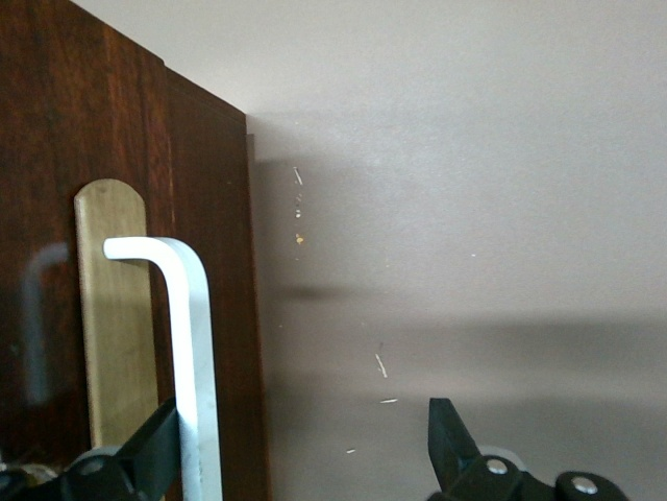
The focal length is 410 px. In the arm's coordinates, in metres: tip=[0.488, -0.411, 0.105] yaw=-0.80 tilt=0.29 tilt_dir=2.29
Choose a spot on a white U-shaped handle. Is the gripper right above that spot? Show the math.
White U-shaped handle: at (181, 266)
Going straight down, the gripper lands at: (369, 334)
Offset right in the picture ~ -0.031 m
Offset up in the picture ~ 0.060 m
Picture right, in the arm's axes = (cos(yaw), sin(yaw)) = (cos(-0.80), sin(-0.80)) = (0.697, -0.717)
Picture up, in the arm's axes = (-sin(yaw), cos(yaw)) = (0.717, 0.697)
Move = offset right * picture right + offset up * picture up = -0.031 * (0.697, -0.717) + 0.060 * (0.717, 0.697) = (0.021, 0.064) m
Goal = tip + move = (0.488, -0.411) + (0.021, 0.064) = (0.509, -0.347) m
Distance to move = sqrt(0.021**2 + 0.064**2) = 0.067 m
Lined up (within 0.02 m)? 0.067 >= 0.02, so no
